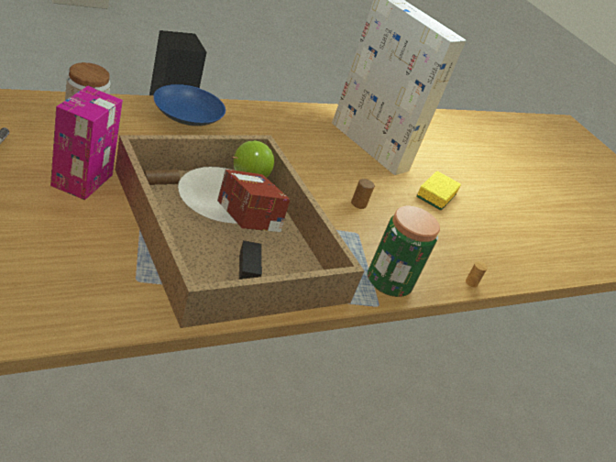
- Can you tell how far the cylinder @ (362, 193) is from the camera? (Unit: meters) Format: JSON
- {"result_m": 1.40}
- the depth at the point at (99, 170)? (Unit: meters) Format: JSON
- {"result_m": 1.22}
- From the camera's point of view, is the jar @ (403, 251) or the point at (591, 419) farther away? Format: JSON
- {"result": "point at (591, 419)"}
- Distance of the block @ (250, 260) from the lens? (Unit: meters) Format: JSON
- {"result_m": 1.15}
